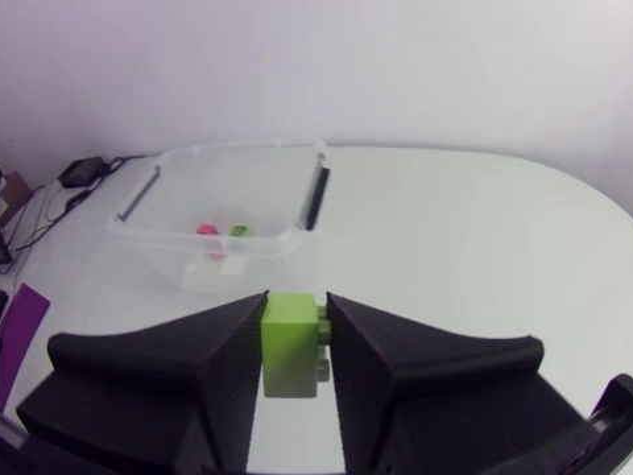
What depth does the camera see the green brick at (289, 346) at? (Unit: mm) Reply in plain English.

Close to 93 mm.

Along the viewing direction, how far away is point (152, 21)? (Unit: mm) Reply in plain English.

It's 488 mm away.

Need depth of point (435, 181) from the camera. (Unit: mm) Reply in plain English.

553 mm or so.

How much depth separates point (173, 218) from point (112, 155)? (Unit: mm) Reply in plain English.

Just about 433 mm.

